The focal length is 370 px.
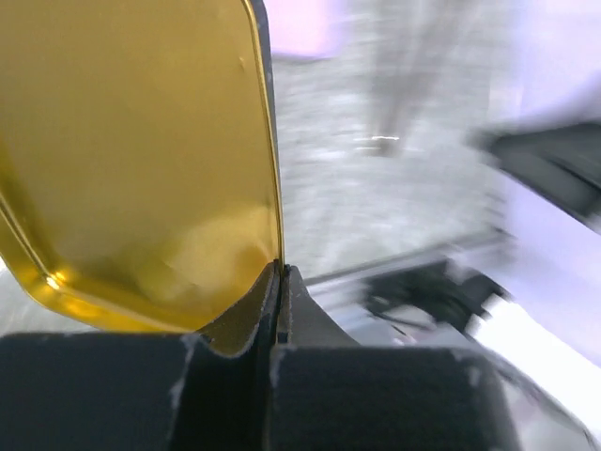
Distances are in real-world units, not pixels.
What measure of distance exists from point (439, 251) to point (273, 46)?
0.456 m

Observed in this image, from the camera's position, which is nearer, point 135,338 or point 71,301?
point 135,338

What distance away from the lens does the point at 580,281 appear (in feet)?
2.196

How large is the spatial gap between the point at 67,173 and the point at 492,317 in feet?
1.653

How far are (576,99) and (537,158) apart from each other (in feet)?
1.738

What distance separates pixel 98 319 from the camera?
0.222 m

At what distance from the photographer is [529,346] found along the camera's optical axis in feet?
1.514

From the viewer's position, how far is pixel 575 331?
690 mm

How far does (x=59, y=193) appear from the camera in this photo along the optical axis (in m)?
0.209

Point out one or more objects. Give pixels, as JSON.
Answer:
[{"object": "lid", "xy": [142, 150]}]

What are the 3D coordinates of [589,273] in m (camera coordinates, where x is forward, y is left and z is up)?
(0.656, -0.523, -0.083)

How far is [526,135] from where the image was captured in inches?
9.91

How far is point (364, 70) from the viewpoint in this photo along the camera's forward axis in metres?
0.515

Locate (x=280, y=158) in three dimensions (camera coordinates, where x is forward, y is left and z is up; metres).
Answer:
(0.473, 0.024, 0.089)

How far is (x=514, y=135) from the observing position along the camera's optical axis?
26.0cm

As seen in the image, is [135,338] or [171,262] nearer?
[135,338]

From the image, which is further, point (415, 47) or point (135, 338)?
point (415, 47)

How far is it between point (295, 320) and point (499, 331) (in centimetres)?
48.7
